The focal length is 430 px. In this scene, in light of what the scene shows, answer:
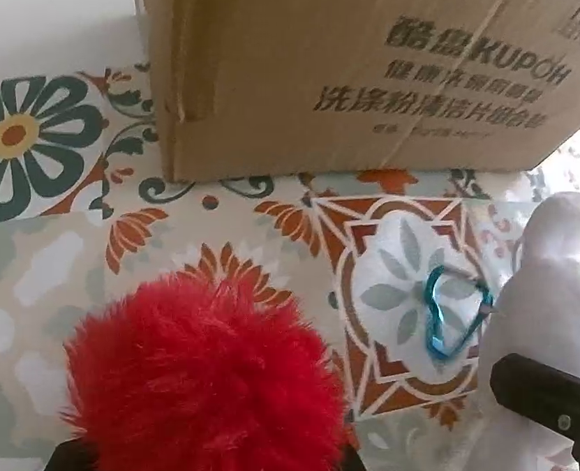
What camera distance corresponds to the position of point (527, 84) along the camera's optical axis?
0.16 metres

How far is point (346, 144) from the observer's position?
0.18m

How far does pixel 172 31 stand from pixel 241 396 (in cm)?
9.7

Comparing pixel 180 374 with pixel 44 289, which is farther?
pixel 44 289

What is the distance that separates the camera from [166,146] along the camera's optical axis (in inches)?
6.17

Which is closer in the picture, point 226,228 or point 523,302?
point 523,302

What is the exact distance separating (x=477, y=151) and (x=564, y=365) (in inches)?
4.96

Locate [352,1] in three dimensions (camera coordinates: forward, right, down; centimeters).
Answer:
(11.1, 2.1, -6.8)

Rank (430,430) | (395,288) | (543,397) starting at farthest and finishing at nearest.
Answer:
(395,288) > (430,430) > (543,397)

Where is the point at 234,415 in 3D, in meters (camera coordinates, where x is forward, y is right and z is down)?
(0.076, -0.010, 0.034)

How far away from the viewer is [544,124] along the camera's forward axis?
0.645 ft

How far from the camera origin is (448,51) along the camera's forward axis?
0.14 metres

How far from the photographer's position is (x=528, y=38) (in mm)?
135

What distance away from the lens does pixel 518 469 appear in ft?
0.40

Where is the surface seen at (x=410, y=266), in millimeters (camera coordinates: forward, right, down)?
(197, 57, 13)

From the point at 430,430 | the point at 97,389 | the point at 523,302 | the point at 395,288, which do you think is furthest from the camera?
the point at 395,288

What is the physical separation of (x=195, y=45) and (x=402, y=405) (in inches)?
6.05

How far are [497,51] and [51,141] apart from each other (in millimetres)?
197

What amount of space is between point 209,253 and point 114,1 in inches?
7.65

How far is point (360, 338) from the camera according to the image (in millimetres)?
174

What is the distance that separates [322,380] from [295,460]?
18mm

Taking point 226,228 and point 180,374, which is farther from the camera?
point 226,228

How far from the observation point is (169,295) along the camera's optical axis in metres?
0.09
